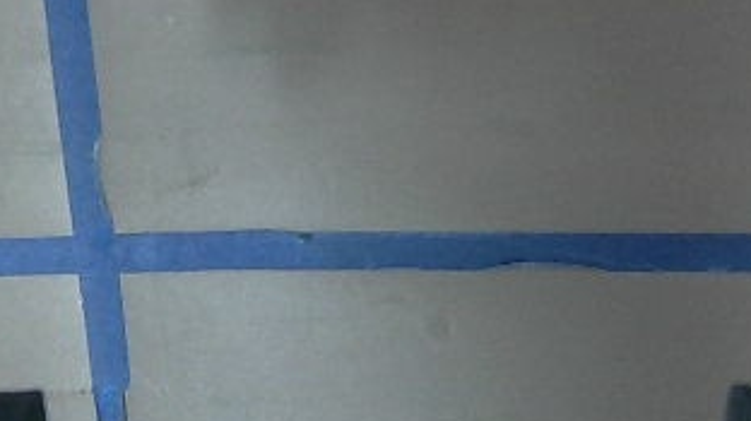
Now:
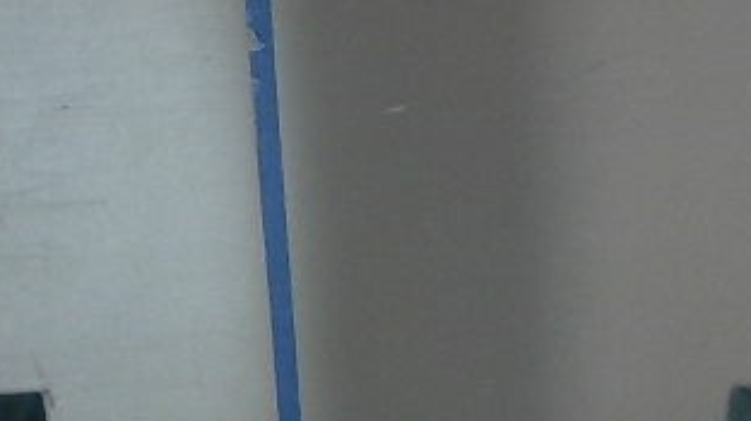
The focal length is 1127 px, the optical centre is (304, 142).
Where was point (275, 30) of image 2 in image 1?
out of view
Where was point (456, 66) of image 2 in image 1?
out of view
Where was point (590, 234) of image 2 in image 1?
out of view
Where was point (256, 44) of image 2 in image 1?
out of view
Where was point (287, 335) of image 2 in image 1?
out of view
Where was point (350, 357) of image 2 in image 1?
out of view
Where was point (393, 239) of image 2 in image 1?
out of view
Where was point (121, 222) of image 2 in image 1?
out of view
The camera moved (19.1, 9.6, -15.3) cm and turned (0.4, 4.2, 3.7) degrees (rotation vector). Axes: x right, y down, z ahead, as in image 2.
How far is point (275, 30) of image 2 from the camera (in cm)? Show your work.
Match in image 1: out of view, so can't triangulate
Depth by eye ~ 43.2 cm
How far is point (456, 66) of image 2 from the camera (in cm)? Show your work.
Match in image 1: out of view, so can't triangulate
Depth by eye ~ 43.8 cm
